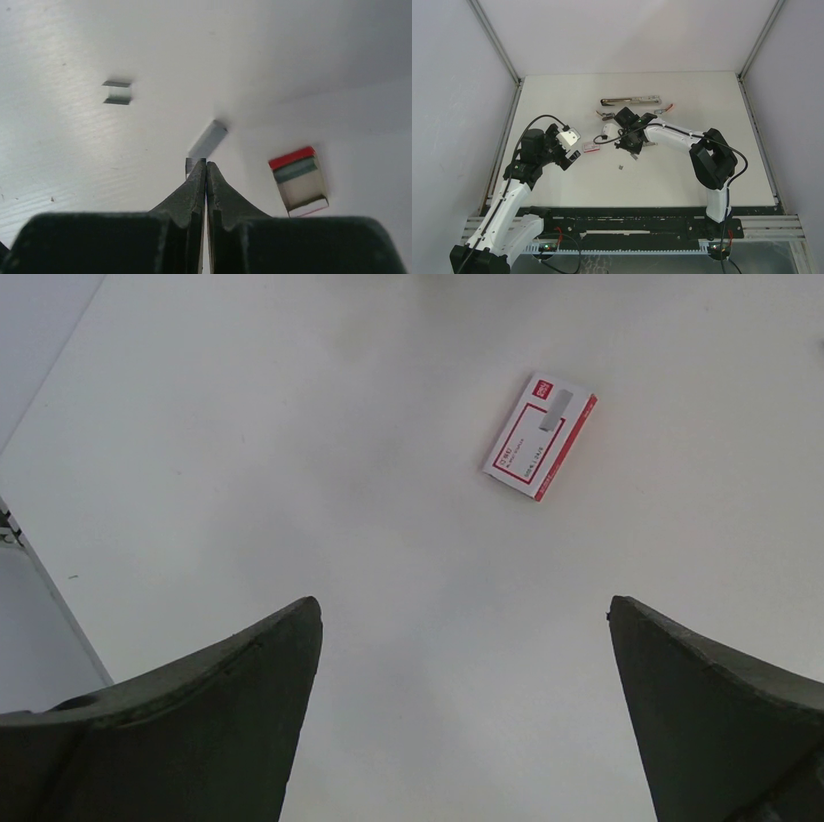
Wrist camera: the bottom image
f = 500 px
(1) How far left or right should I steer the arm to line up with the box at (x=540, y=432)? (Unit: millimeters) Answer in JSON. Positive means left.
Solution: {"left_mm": -44}
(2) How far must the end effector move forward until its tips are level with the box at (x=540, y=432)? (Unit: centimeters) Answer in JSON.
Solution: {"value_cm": 15.9}
